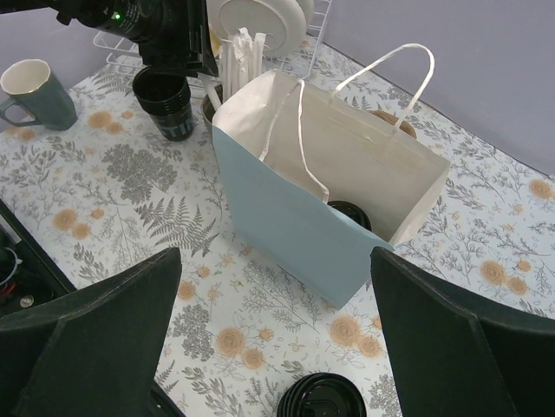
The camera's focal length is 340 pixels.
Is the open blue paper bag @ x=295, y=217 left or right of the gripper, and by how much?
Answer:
Estimate: 1.9 centimeters to the right.
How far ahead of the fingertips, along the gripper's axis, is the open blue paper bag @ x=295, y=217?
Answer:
14.7 centimeters forward.
